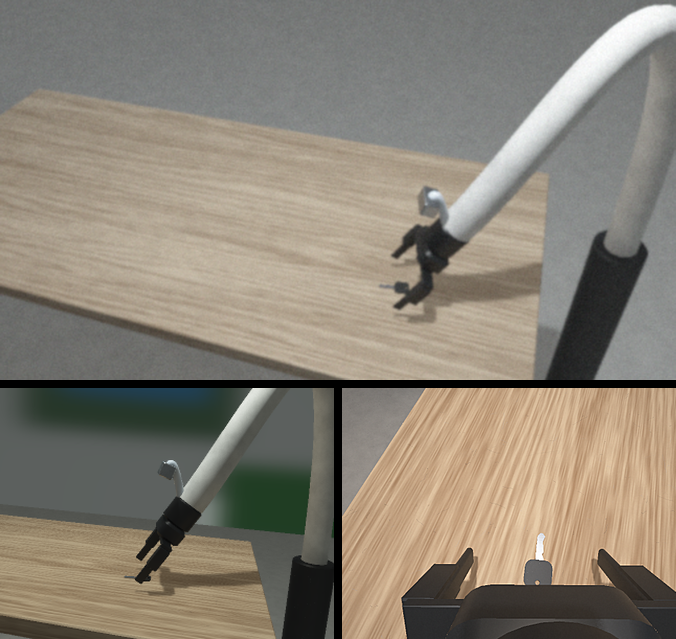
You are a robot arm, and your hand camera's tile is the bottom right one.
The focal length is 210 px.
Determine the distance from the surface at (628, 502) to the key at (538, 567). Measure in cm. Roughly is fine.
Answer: 12 cm
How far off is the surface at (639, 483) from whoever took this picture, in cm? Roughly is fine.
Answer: 22 cm
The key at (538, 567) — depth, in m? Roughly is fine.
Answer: 0.18 m
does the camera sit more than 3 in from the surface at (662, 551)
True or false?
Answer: true
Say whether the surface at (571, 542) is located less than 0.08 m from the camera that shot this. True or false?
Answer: false
